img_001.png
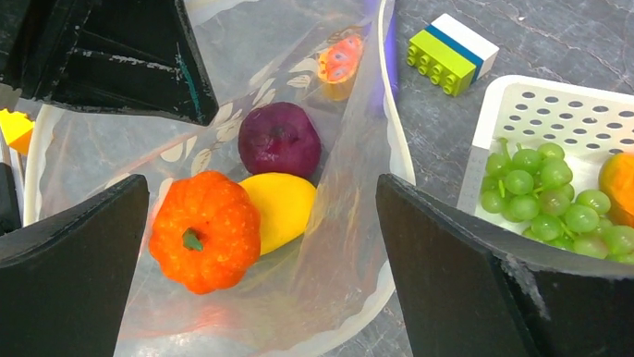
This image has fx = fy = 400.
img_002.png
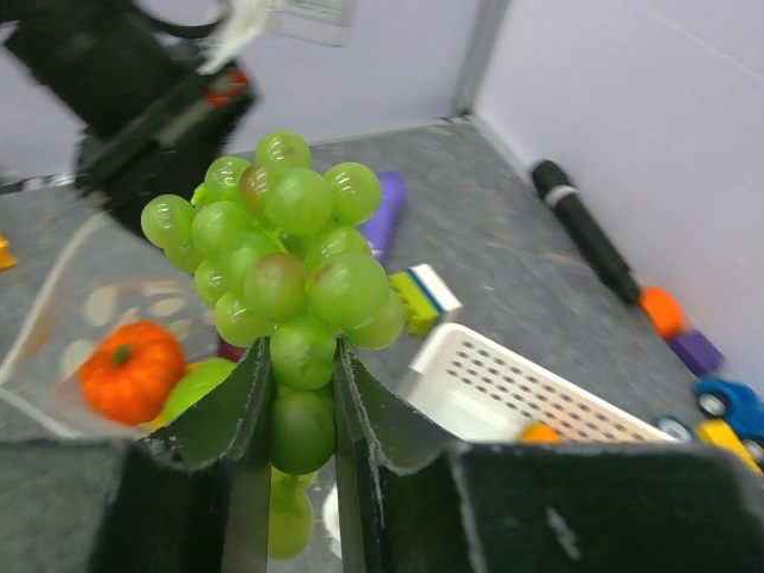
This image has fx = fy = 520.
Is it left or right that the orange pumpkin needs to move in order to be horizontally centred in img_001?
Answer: right
